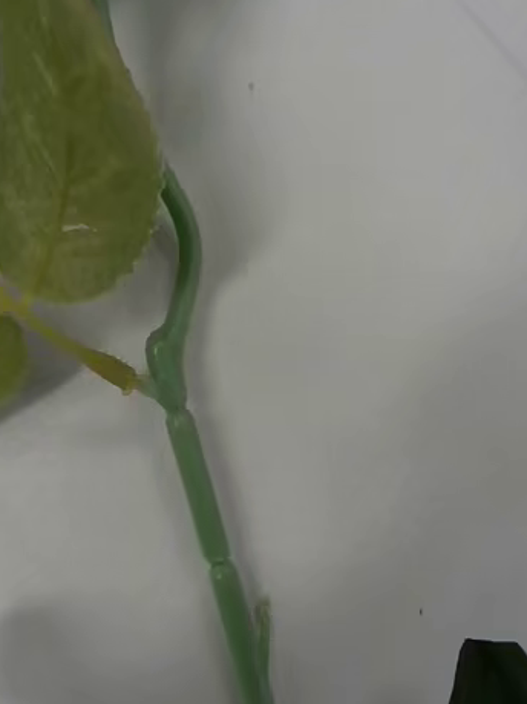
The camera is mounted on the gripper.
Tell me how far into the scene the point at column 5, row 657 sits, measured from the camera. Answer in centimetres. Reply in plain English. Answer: The distance from the camera to the point at column 5, row 657 is 11.3 cm.
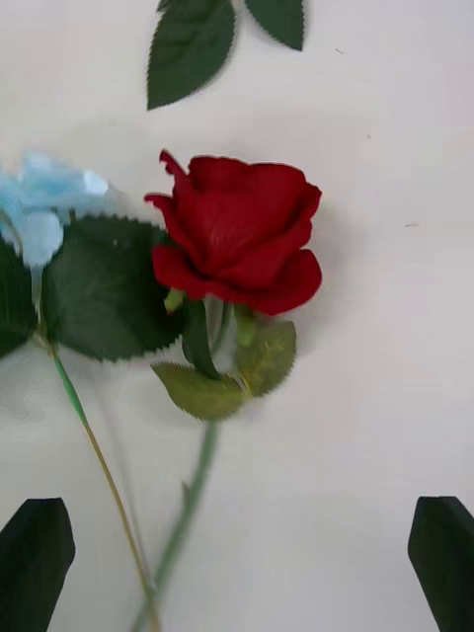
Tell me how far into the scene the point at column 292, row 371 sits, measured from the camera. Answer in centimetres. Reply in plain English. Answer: The distance from the camera to the point at column 292, row 371 is 22.7 cm.
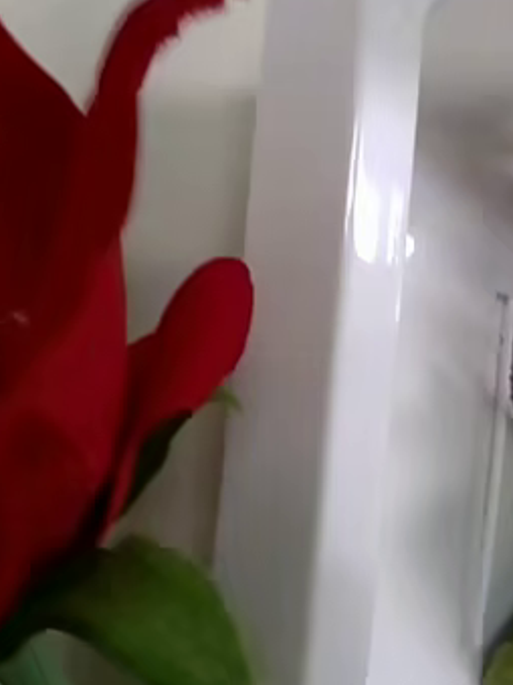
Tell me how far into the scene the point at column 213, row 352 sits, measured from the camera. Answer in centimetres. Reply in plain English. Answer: The distance from the camera to the point at column 213, row 352 is 11.0 cm.
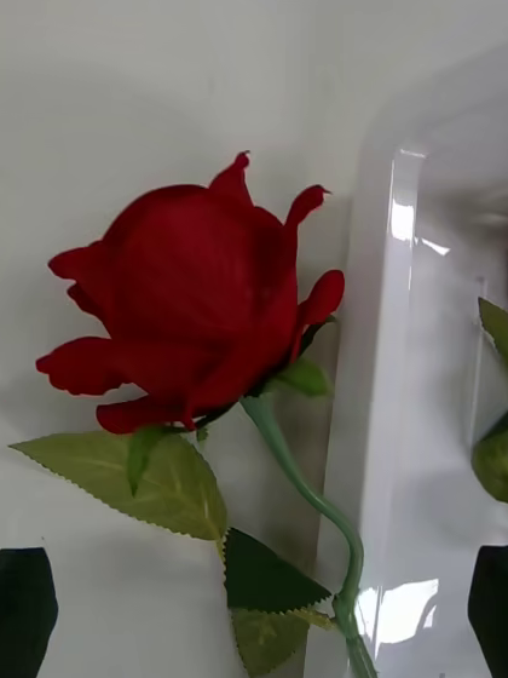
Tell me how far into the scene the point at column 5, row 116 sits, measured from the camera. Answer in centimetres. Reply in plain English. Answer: The distance from the camera to the point at column 5, row 116 is 15.4 cm.
